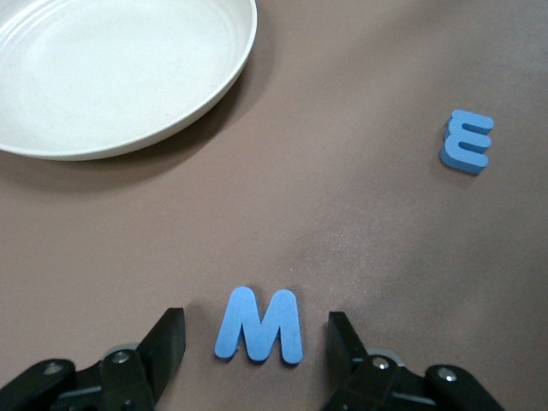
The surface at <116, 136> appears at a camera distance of 0.20 meters.
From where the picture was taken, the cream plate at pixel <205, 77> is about 0.22 meters away.
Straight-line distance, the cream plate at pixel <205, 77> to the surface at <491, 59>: 0.19 meters.
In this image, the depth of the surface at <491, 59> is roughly 0.22 meters.
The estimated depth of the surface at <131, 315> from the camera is 0.16 meters.
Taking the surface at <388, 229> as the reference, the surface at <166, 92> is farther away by 0.04 meters.
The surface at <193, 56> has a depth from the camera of 0.23 meters.
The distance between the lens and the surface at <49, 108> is 0.21 meters.
